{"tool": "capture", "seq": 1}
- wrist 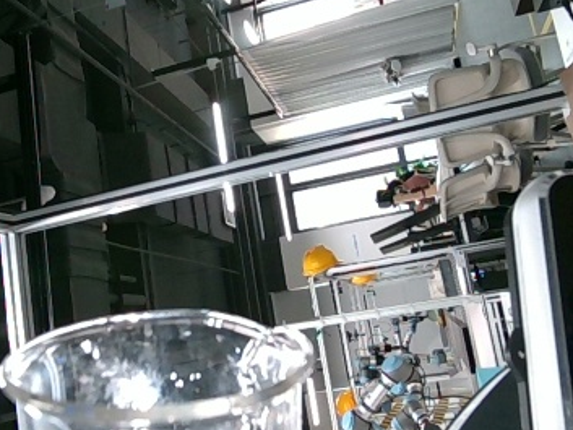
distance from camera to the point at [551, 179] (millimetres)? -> 235 millimetres
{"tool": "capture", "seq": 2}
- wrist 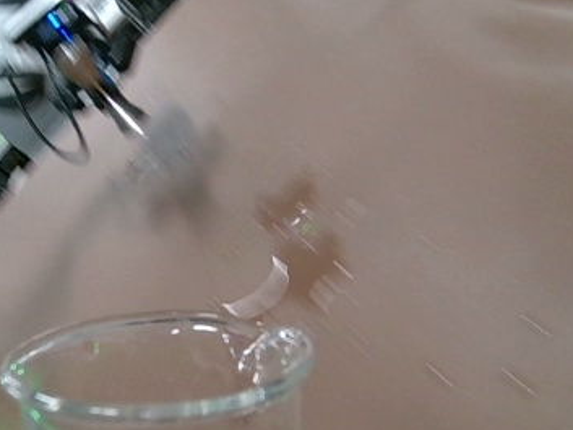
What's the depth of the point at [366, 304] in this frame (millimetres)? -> 421 millimetres
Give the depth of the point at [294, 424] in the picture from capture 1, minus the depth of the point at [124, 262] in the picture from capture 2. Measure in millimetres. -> -648 millimetres
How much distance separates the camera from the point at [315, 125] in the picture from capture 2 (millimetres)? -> 627 millimetres
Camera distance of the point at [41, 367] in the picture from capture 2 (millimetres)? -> 127 millimetres
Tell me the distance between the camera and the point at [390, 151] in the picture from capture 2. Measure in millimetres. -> 511 millimetres
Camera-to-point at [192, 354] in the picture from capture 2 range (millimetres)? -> 193 millimetres
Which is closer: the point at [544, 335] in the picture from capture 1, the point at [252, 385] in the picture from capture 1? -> the point at [252, 385] in the picture from capture 1
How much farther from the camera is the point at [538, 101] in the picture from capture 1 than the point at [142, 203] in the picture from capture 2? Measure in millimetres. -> 312 millimetres
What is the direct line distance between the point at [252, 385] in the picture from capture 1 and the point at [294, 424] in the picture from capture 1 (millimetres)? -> 20 millimetres
